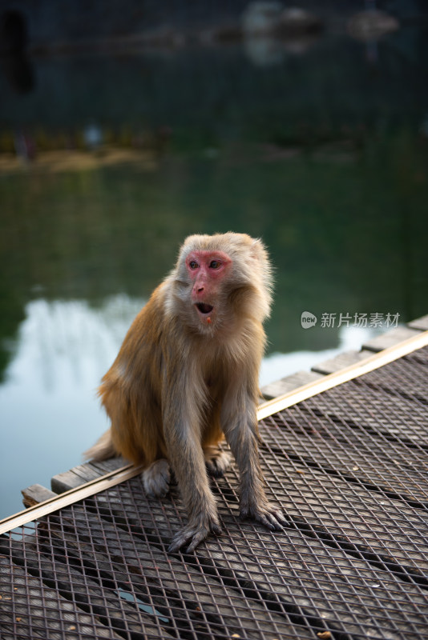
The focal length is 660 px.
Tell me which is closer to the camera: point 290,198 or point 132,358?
point 132,358

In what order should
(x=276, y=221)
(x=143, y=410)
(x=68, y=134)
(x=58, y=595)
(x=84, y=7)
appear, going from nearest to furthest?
1. (x=58, y=595)
2. (x=143, y=410)
3. (x=276, y=221)
4. (x=68, y=134)
5. (x=84, y=7)

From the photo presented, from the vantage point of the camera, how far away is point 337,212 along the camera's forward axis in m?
8.49

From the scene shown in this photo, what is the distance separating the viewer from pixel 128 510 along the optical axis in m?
2.74

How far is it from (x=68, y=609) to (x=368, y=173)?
8.85 meters

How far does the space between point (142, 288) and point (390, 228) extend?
307 centimetres

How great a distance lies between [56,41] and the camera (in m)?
42.2

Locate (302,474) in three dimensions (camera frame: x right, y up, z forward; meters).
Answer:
(0.39, -0.68, 2.91)

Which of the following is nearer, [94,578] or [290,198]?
[94,578]

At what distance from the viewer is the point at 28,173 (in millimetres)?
12578

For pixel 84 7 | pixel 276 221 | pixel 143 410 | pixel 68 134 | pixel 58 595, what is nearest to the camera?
pixel 58 595

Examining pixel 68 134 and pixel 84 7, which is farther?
pixel 84 7

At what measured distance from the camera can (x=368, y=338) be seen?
5.36 meters

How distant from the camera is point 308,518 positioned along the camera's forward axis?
8.56 ft

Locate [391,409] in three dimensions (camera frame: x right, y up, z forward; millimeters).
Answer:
(894, -450, 3346)

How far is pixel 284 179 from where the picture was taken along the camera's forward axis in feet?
33.9

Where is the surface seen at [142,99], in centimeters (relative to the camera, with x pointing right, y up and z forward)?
(-228, 700, 2106)

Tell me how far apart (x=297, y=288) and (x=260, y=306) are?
365cm

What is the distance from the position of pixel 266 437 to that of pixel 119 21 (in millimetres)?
43242

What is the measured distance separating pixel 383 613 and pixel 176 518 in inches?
36.0

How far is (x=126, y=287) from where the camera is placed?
664 cm

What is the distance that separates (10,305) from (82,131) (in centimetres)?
1068

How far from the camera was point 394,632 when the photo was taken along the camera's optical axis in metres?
2.03
